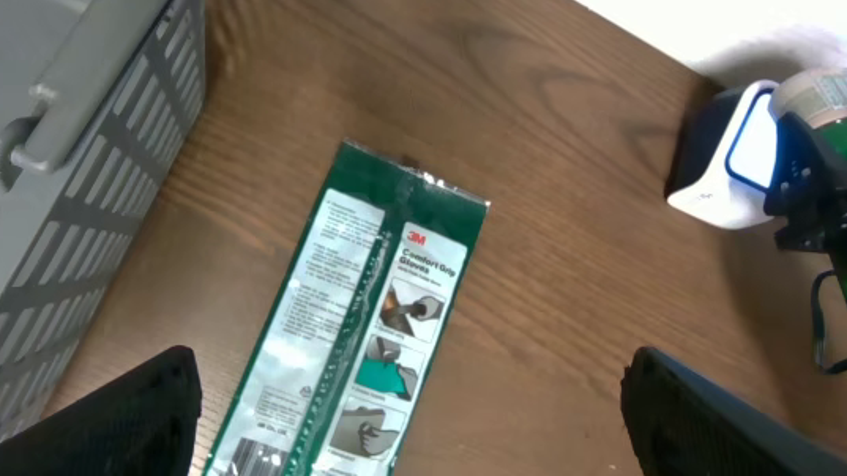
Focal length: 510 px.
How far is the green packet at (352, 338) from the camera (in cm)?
41.0
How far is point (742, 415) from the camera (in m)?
0.066
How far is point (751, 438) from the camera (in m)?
0.061
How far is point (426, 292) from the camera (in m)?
0.426
